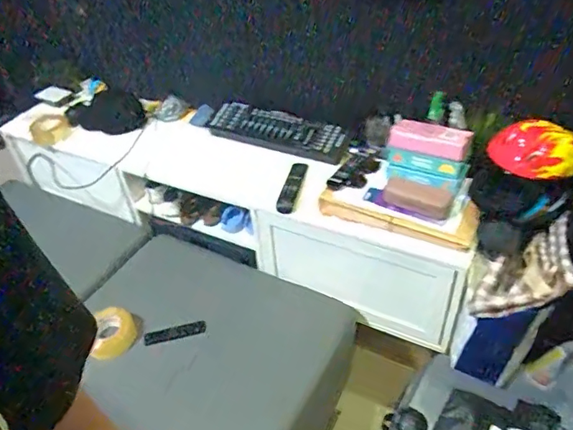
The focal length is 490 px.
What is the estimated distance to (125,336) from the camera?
1.288m

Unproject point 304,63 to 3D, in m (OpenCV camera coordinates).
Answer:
(0.054, -0.459, 1.482)

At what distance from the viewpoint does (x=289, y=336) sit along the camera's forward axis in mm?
1504

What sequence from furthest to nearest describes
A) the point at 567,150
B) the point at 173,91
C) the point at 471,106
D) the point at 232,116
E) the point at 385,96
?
the point at 173,91, the point at 232,116, the point at 385,96, the point at 471,106, the point at 567,150

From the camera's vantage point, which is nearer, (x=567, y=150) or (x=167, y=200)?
(x=567, y=150)

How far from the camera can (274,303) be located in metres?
1.514

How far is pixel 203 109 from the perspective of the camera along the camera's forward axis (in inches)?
67.64

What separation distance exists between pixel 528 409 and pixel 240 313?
0.848 m

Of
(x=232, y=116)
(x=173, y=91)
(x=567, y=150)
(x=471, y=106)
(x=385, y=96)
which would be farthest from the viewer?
(x=173, y=91)

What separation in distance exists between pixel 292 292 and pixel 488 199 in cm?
61.5

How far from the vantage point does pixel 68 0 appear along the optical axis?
1647mm

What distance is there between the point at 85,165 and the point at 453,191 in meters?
1.178

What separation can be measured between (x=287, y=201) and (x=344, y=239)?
18.3 centimetres

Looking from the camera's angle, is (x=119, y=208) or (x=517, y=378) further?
(x=119, y=208)

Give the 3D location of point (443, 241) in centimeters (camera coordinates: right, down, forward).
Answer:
(37.1, 6.2, 115.6)

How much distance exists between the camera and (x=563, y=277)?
0.973 metres

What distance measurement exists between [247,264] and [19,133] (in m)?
0.907

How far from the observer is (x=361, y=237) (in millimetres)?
1224

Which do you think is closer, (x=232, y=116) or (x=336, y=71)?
(x=336, y=71)

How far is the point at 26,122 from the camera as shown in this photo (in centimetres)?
166.1

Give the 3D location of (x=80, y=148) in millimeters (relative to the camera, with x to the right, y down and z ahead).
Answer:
(-698, -225, 1654)

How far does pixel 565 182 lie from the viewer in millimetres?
1061

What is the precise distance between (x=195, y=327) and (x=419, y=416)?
647 mm
